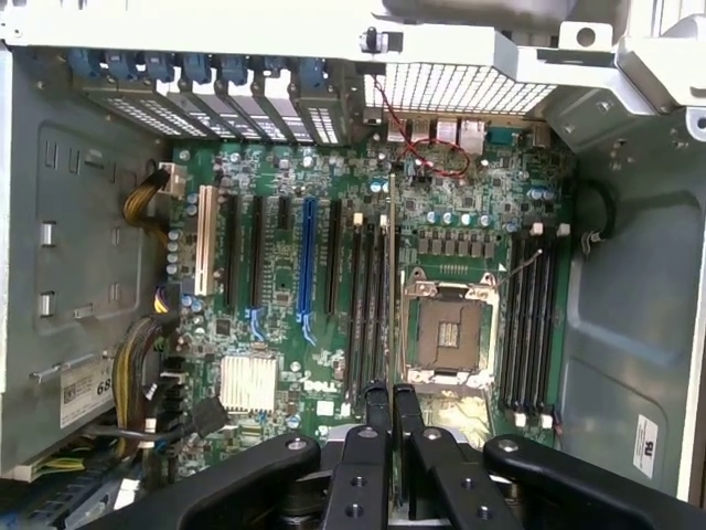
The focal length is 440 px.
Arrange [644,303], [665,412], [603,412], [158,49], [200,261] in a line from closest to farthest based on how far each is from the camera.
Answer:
1. [158,49]
2. [665,412]
3. [644,303]
4. [603,412]
5. [200,261]

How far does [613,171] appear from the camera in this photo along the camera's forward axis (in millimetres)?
287

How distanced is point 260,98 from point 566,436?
32.1 cm

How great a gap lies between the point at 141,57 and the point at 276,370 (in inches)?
9.20

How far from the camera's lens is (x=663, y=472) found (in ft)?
0.722

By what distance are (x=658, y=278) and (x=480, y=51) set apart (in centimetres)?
15.6

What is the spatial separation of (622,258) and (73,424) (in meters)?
0.363

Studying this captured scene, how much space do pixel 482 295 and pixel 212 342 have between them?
8.72 inches

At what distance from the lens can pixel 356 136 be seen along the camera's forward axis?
0.341 meters

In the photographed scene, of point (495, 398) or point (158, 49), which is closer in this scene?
point (158, 49)

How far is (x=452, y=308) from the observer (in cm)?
34.5

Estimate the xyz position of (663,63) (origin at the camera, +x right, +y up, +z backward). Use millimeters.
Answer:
(139, 92, -192)

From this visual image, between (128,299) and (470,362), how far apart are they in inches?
10.41

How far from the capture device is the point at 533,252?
0.339 m

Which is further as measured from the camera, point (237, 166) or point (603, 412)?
point (237, 166)

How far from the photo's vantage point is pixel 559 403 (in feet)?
1.117

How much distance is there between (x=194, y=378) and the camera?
358 millimetres

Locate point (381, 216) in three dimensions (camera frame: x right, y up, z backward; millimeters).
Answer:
(22, 40, -328)

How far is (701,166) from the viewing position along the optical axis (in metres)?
0.199

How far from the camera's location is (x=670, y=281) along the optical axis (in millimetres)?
222

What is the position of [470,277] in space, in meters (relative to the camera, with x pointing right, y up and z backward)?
(0.094, -0.006, -0.344)

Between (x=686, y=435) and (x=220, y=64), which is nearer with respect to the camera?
(x=686, y=435)

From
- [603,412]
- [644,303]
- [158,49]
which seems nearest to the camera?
[158,49]
